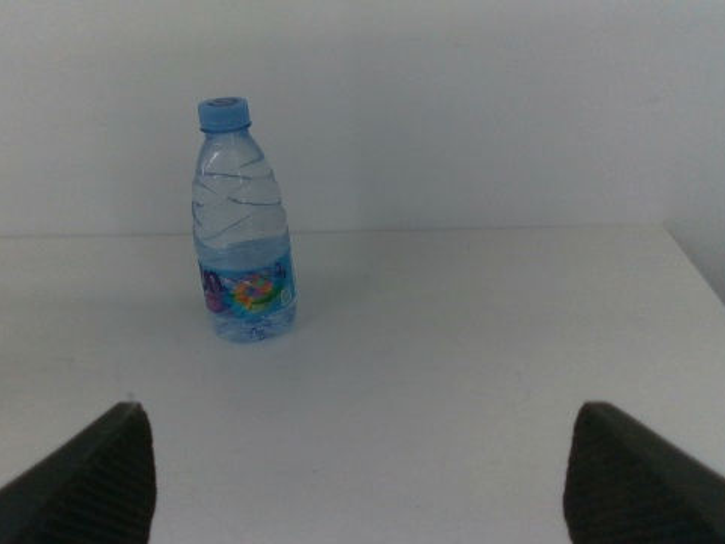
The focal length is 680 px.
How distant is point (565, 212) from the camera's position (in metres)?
0.644

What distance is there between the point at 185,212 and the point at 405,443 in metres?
0.371

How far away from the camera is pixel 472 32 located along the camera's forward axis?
0.571 metres

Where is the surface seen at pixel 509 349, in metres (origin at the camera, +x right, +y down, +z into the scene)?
(0.098, 0.052, 0.465)

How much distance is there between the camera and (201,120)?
1.406ft

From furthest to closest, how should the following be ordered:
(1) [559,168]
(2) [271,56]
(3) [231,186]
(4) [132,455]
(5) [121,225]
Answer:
(5) [121,225]
(1) [559,168]
(2) [271,56]
(3) [231,186]
(4) [132,455]

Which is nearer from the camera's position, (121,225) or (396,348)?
(396,348)

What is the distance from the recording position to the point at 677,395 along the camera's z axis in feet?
1.368

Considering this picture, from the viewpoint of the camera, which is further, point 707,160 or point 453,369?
point 707,160

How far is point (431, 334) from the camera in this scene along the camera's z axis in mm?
486

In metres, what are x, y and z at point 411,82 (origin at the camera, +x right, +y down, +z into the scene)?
(0.042, -0.163, 0.591)

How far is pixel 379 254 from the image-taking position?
24.00 inches

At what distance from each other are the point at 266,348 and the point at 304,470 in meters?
0.129

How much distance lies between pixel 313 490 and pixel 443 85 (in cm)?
37.5

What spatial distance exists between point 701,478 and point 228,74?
56.2 cm

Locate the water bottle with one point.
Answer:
(245, 227)

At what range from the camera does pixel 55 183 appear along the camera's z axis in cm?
64.8

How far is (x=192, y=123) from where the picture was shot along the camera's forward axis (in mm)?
614
